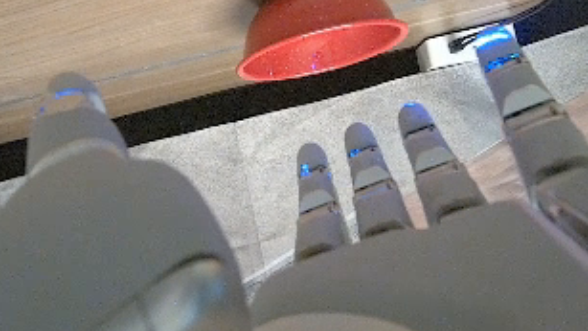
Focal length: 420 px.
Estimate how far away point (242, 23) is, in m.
0.44
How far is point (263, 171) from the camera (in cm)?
71.9
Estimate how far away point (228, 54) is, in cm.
54.4
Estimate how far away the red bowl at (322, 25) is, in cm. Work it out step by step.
Real span ~ 11.9 cm
Opposite edges: (246, 42), (387, 7)
Span in pixels = sqrt((387 - 246)**2 + (42 - 7)**2) = 145 px
Depth = focal length * real span / span in pixels = 420 * 11.9 / 145 = 34.5 cm
